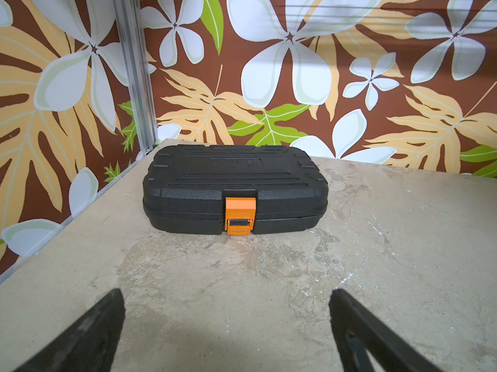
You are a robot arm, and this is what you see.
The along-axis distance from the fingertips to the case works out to 18.3 cm.
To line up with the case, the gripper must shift left.
